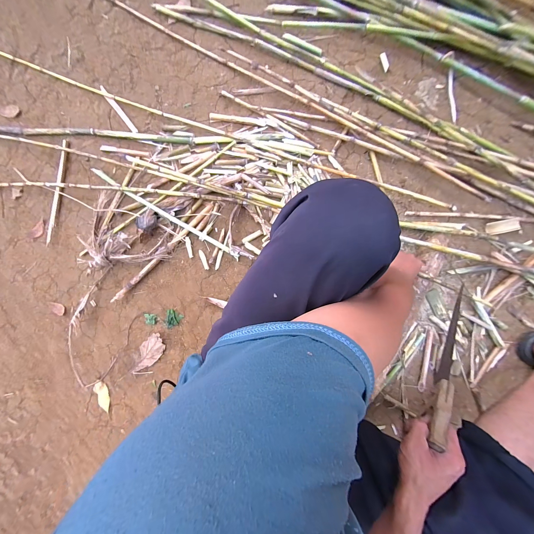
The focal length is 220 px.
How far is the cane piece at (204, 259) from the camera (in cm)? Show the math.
Edges: (199, 249), (208, 270)
Physical span across the line of sight ~ 7.0 cm
Span in pixels = sqrt((208 - 199)**2 + (270 - 249)**2) = 23 px
Depth = focal length * physical span / span in pixels = 220 * 7.0 / 23 = 67.0 cm
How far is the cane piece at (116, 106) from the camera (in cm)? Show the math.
Edges: (99, 86), (136, 133)
Physical span across the line of sight ~ 19.9 cm
Span in pixels = sqrt((136 - 99)**2 + (133 - 86)**2) = 60 px
Depth = focal length * physical span / span in pixels = 220 * 19.9 / 60 = 73.0 cm
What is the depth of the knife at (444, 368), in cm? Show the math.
Edges: (461, 286), (443, 452)
Physical span across the line of sight ~ 33.3 cm
Span in pixels = sqrt((461 - 443)**2 + (452 - 286)**2) = 167 px
Depth = focal length * physical span / span in pixels = 220 * 33.3 / 167 = 43.9 cm
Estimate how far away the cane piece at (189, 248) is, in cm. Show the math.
Edges: (186, 236), (191, 258)
Physical span across the line of sight ~ 7.2 cm
Span in pixels = sqrt((191 - 186)**2 + (258 - 236)**2) = 23 px
Depth = focal length * physical span / span in pixels = 220 * 7.2 / 23 = 68.9 cm
